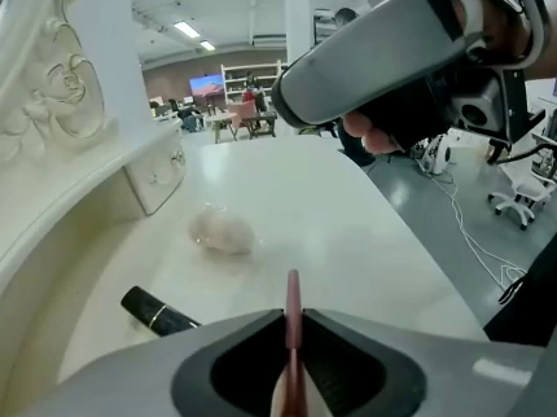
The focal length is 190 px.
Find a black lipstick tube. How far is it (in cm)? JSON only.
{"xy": [159, 310], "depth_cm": 10.5}
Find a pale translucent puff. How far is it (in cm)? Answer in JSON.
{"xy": [219, 225], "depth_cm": 15.3}
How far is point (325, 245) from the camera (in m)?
0.177
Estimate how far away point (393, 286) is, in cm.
13.7
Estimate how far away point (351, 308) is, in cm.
12.6
